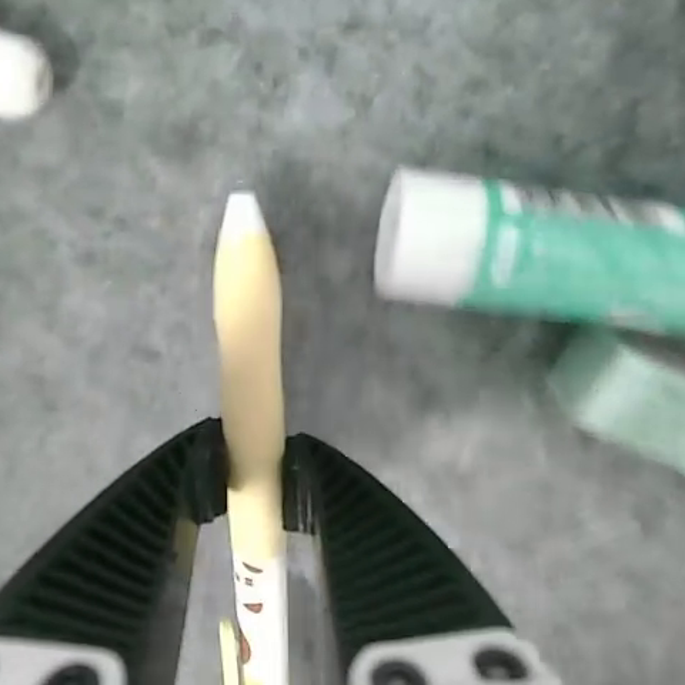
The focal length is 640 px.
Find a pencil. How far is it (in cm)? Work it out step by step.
Position in the image: (249, 291)
Edge pixels: (226, 439), (285, 438)
Size in pixels = √((285 − 226)² + (439 − 438)²) = 59 px
Physical size ≈ 1.1 cm
Depth = focal length × physical size / size in pixels = 640 × 1.1 / 59 = 11.9 cm
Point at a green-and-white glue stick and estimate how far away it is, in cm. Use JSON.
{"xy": [562, 256], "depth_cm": 9.7}
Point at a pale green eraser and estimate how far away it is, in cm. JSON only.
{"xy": [661, 398], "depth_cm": 10.9}
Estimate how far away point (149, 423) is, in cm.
13.6
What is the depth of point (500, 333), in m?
0.126
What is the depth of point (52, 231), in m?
0.118
